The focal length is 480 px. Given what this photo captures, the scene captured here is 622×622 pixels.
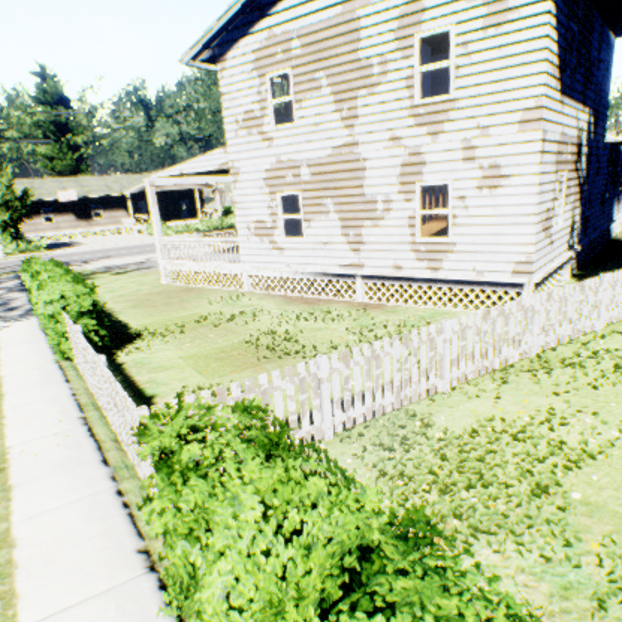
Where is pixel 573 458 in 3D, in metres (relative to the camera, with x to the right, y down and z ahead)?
(3.33, 1.87, 5.91)

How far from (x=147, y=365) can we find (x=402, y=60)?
32.6ft

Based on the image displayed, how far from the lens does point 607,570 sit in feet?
13.9

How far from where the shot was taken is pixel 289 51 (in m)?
14.7

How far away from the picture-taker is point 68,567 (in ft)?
15.4

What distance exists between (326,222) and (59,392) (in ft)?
30.1

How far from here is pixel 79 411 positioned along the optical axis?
8.38 meters

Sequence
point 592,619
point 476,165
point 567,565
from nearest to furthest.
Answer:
point 592,619
point 567,565
point 476,165

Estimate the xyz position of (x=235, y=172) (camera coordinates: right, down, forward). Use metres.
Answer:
(-2.63, -4.80, 17.15)

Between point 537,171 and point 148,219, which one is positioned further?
point 148,219

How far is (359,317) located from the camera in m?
13.3

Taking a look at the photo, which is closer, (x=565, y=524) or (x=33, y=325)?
(x=565, y=524)

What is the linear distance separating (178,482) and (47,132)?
7062cm

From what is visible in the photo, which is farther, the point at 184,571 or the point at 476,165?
the point at 476,165

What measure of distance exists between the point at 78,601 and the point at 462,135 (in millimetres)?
12153

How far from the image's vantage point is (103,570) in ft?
15.1

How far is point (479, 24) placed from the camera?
11.4 meters

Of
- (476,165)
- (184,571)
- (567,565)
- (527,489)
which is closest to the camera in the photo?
(184,571)

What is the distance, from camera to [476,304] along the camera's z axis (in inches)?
548

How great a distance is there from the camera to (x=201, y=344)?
12093mm

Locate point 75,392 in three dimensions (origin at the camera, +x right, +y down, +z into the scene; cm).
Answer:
(-458, 160, 930)

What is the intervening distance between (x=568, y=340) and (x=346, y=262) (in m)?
6.97

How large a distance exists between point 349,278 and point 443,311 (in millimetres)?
3356
